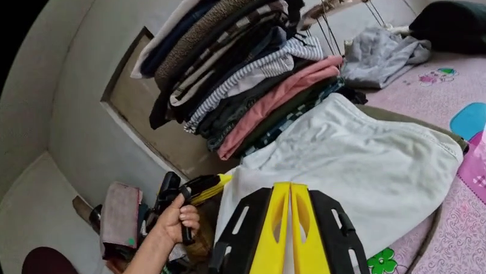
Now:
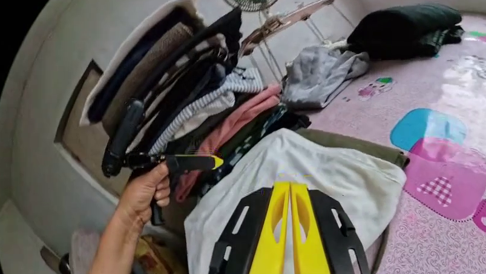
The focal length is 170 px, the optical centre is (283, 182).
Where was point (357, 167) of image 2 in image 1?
[416, 137]
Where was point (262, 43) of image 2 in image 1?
[321, 19]
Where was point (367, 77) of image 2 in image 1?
[428, 65]
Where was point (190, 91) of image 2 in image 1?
[249, 51]
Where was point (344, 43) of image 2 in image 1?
[406, 29]
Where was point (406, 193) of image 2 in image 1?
[462, 182]
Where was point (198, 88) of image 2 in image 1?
[257, 49]
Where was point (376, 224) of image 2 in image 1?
[431, 203]
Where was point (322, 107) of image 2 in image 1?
[380, 87]
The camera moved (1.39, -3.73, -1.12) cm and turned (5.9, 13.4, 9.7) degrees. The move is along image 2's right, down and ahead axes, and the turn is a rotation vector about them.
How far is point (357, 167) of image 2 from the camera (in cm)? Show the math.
Same point in image 1: (416, 137)
Lens distortion: too large to triangulate
Depth by eye ~ 23.8 cm
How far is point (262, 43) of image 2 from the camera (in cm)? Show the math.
Same point in image 1: (321, 19)
Lens distortion: too large to triangulate
Depth by eye ~ 73.7 cm
